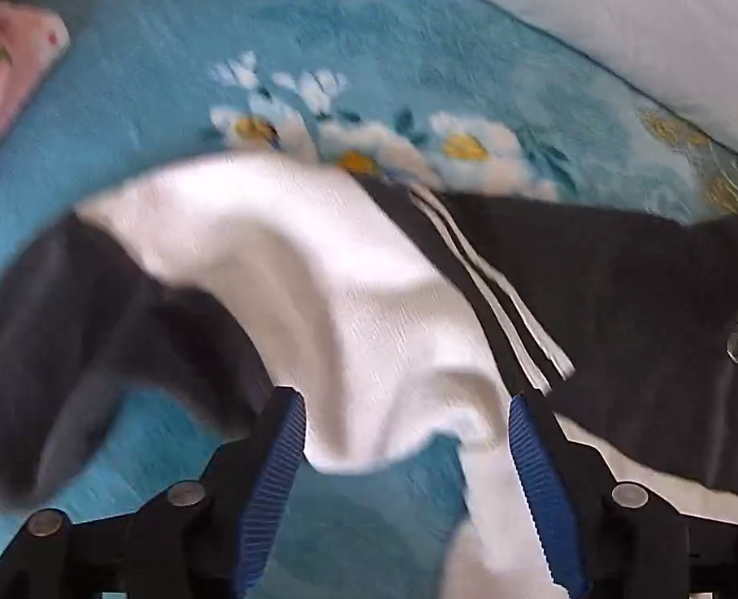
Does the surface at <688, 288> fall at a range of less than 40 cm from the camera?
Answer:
yep
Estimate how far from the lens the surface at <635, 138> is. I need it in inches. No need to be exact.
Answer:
around 14 in
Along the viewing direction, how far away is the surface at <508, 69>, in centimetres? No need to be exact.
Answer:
around 34 cm
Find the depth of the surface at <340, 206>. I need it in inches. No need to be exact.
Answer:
around 10 in
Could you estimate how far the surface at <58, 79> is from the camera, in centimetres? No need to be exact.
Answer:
around 26 cm
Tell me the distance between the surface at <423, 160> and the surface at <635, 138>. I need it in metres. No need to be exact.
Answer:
around 0.20 m
